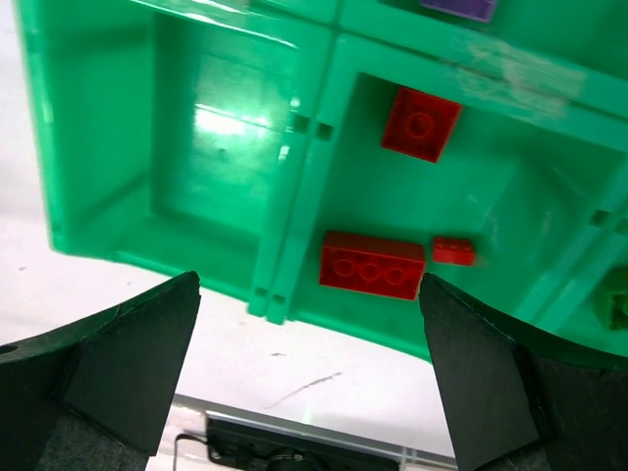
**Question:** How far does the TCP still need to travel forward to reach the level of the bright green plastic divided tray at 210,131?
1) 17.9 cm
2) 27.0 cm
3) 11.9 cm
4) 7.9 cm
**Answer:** 3

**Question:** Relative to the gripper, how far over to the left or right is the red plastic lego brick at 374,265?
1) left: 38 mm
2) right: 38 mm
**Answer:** 2

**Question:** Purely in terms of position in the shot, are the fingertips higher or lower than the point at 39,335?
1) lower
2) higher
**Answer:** 2

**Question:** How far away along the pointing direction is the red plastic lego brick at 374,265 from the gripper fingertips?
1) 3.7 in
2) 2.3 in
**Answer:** 2

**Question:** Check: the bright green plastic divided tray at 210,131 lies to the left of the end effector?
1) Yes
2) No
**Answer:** 1

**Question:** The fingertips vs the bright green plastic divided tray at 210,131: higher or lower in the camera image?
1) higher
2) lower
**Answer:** 2

